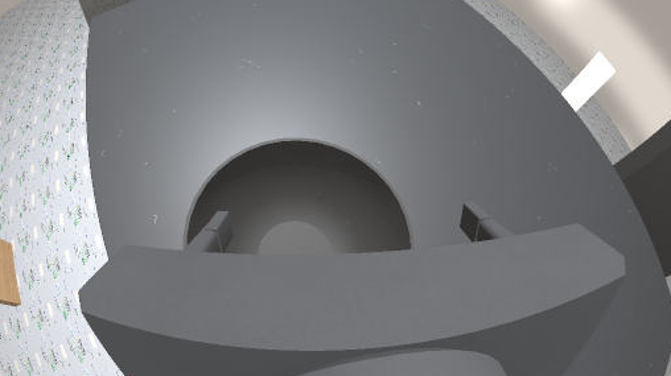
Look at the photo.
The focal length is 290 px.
**Question:** How far should the hand move laterally to line up with the bowl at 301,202 in centimeters? A rough figure will do.
**Answer:** 3 centimetres to the left.

**Question:** How far should the hand move laterally to line up with the surface at 288,27 in centimeters? A rough figure will do.
**Answer:** 7 centimetres to the left.

**Question:** How far should the hand move laterally to line up with the surface at 230,168 in centimeters? A rough figure will do.
**Answer:** 9 centimetres to the left.

**Question:** What's the fingertip-to-target distance if the target is the surface at 344,27 in centimeters? A rough figure will do.
**Answer:** 42 centimetres.

**Question:** How far does the hand need to go straight ahead to be even with the bowl in centimeters? A rough figure will do.
**Answer:** 14 centimetres.

**Question:** Along the gripper's forward direction, how far do the fingertips have left to the surface at 288,27 in centimeters? A rough figure will do.
**Answer:** 36 centimetres.

